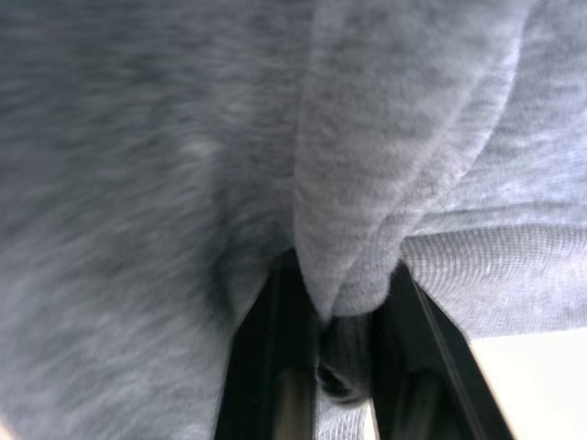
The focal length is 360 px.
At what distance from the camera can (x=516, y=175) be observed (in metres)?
0.086

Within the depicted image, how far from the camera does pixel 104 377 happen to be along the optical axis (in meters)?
0.075

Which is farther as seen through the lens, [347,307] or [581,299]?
[581,299]

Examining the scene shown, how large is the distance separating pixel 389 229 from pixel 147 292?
5.0cm

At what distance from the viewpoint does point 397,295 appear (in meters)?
0.062

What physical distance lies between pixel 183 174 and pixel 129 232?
16mm

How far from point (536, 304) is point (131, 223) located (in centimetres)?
12.6

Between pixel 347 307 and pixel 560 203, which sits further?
pixel 560 203

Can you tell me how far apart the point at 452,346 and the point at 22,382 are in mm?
82

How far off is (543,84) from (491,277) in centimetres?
5.4

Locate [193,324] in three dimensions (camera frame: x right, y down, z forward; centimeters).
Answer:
(-2.1, 2.3, 7.9)

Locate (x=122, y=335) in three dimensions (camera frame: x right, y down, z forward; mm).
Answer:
(-34, 24, 74)

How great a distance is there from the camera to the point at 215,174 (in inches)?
2.74

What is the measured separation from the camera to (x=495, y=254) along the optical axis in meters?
0.099

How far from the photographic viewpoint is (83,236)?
0.067 meters

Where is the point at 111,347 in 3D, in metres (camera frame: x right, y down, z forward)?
(-0.037, 0.027, 0.074)

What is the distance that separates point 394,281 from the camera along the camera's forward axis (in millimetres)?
63

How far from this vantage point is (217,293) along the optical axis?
79 millimetres

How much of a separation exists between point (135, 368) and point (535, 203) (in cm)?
10.6

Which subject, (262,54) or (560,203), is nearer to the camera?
(262,54)

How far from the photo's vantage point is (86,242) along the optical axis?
6.8cm
